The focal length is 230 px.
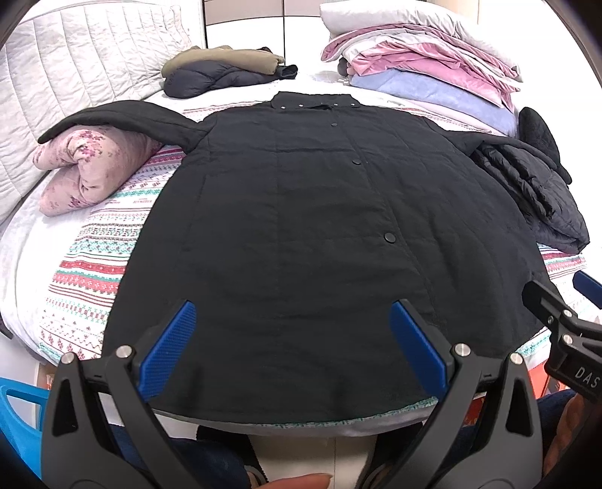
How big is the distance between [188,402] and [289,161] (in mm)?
338

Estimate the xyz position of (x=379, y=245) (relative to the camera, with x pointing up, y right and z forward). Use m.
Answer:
(-0.008, 0.099, 0.249)

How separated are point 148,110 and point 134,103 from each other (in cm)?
4.4

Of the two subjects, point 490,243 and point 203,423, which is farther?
point 490,243

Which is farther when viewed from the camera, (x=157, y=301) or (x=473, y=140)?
(x=473, y=140)

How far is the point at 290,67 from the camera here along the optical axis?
0.785m

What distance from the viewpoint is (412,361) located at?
0.268ft

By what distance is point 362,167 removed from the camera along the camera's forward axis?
33.4 centimetres

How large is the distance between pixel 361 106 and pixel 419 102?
0.989 ft

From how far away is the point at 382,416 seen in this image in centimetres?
13.5

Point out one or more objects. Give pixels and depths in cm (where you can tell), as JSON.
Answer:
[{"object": "strip", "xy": [86, 282]}, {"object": "bed", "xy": [86, 263]}, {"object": "coat", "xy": [320, 225], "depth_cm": 26.7}]

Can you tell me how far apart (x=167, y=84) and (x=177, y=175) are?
729 millimetres

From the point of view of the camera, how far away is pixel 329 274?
0.228 meters

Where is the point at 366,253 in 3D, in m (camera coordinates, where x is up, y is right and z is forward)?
(-0.016, 0.082, 0.243)

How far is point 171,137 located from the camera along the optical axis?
35.6cm

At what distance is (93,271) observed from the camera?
23.7cm

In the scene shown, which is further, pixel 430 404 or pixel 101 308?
pixel 101 308

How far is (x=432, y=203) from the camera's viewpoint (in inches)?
11.44
